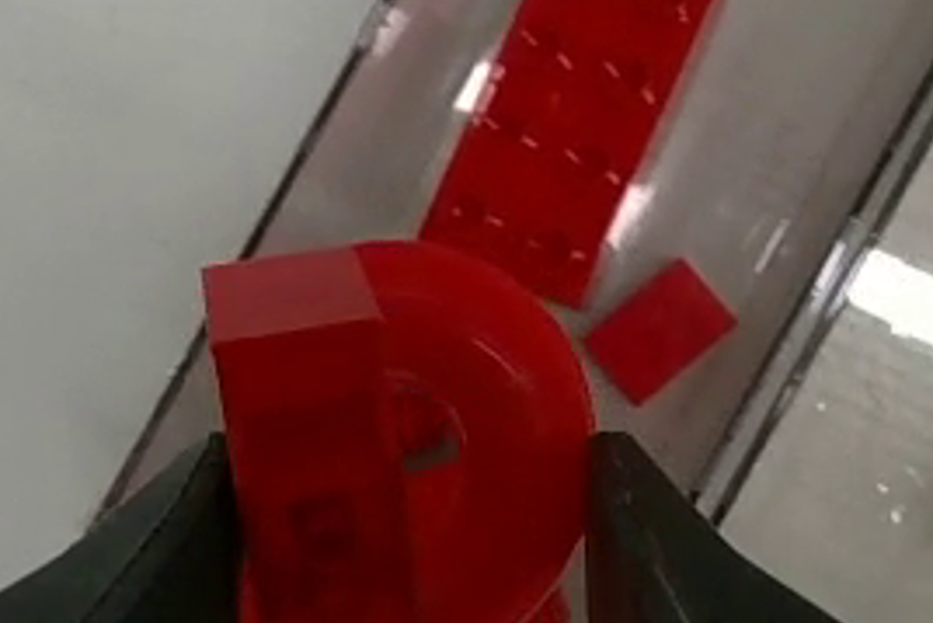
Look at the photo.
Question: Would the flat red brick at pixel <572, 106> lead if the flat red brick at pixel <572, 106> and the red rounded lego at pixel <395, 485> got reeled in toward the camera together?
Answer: no

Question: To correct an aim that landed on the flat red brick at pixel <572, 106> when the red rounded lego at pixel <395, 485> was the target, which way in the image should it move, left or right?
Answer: left

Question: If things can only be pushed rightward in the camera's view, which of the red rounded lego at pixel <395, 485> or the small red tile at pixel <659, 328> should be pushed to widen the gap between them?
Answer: the small red tile

